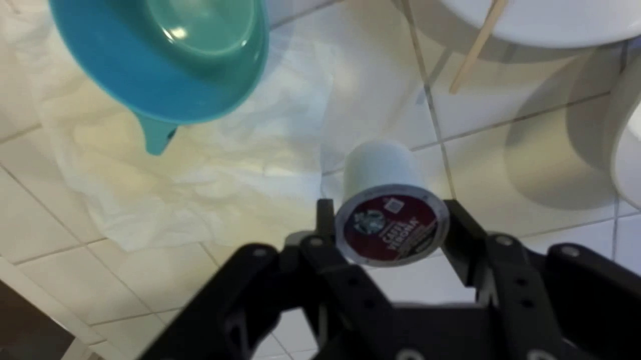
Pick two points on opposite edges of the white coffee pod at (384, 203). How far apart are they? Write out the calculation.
True size ≈ 4.3 cm
Edge pixels: (344, 196), (448, 215)
Size in pixels = sqrt((448 - 344)^2 + (215 - 196)^2) = 106 px
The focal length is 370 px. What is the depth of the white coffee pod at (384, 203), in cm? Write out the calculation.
Distance = focal length * true size / size in pixels = 370 * 4.3 / 106 = 15.0 cm
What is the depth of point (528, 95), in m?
0.232
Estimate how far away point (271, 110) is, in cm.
23.9
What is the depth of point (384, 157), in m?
0.167
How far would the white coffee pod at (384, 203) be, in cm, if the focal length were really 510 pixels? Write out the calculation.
Distance = focal length * true size / size in pixels = 510 * 4.3 / 106 = 20.7 cm
